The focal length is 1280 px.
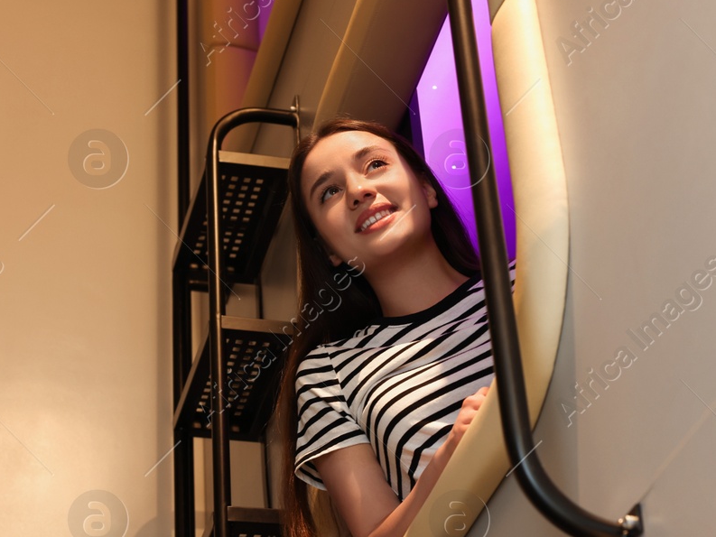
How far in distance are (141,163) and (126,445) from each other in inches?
31.8

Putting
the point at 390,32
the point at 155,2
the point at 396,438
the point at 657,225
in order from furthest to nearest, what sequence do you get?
the point at 155,2
the point at 390,32
the point at 396,438
the point at 657,225

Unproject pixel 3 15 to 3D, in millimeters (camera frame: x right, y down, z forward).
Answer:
(-978, -697, 3504)

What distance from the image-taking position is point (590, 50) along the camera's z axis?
1511 millimetres

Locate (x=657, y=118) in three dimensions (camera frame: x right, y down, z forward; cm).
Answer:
(31, -15, 134)

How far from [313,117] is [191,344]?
656 millimetres

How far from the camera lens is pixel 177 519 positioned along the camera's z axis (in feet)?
8.98

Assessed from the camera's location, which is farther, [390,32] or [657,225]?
[390,32]

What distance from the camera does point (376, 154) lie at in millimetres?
2220

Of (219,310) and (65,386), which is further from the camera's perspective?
(65,386)

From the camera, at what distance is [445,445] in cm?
172

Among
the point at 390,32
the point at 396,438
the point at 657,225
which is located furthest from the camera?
the point at 390,32

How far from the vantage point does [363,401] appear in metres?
2.07

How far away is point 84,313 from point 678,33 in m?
2.08

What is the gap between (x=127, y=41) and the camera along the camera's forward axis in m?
3.58

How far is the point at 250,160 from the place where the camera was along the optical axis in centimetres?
271

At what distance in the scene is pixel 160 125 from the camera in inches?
136

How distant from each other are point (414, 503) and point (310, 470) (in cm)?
36

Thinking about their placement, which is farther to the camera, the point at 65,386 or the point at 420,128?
the point at 65,386

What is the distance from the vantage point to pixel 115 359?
10.1 ft

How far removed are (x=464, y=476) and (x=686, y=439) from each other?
0.45 m

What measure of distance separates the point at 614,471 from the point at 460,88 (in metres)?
0.43

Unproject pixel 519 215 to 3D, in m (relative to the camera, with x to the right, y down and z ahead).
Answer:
(0.19, -0.06, 1.55)
